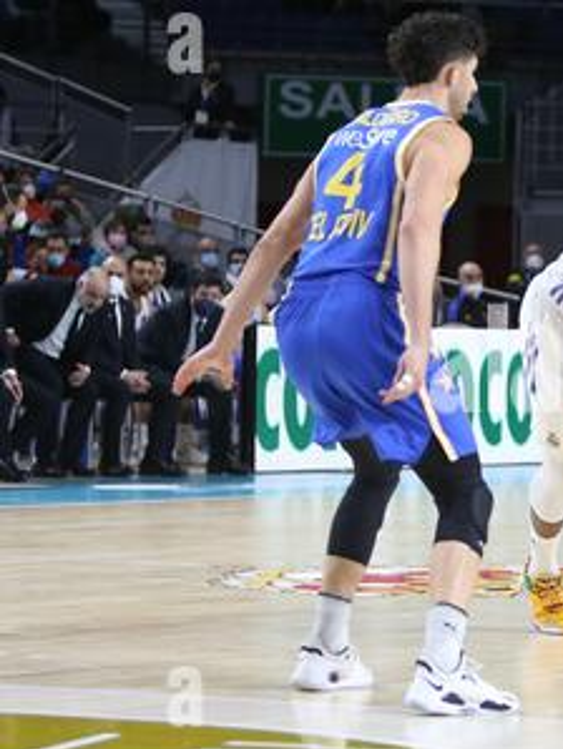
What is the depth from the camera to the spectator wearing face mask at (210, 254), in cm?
2696.9
